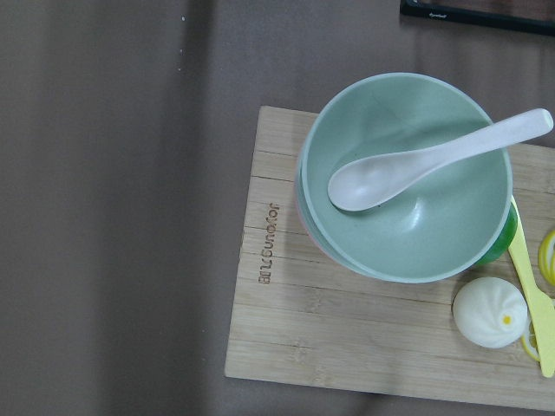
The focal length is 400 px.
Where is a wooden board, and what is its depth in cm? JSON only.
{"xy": [318, 324], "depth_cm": 35.4}
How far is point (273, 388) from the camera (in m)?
0.356
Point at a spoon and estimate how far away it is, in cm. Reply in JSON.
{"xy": [367, 182], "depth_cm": 29.4}
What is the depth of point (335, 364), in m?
0.354
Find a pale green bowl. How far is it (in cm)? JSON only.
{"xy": [425, 236], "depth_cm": 29.3}
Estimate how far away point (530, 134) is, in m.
0.251
